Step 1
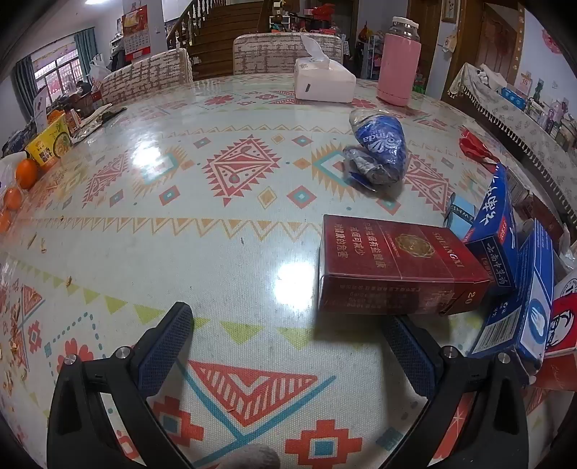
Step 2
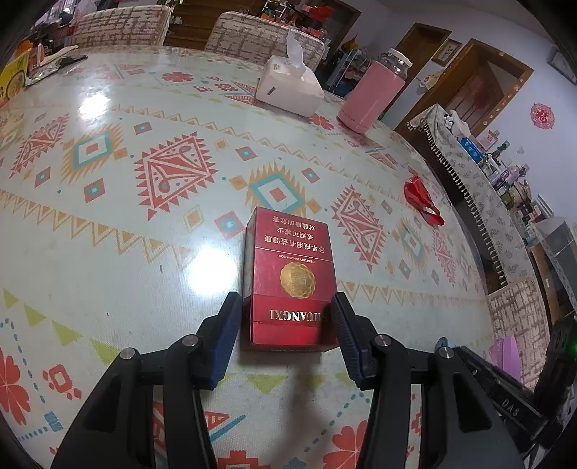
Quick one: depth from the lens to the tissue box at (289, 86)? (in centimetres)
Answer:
approx. 25.9 centimeters
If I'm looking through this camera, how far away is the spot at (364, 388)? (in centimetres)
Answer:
approx. 6.3 centimeters
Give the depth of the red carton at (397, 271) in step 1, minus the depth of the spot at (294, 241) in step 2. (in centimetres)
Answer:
-4.9 centimeters
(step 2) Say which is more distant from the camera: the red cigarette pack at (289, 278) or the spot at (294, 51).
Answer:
the spot at (294, 51)
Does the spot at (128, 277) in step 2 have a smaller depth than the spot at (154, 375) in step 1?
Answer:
no
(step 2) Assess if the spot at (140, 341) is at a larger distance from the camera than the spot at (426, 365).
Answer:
yes
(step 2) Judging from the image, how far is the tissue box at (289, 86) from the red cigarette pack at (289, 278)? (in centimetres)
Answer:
approx. 27.5 centimeters
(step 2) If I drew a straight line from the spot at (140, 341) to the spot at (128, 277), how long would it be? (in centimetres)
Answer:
approx. 3.8 centimeters
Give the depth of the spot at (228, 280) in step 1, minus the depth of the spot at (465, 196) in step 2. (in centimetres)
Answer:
-82.9 centimeters
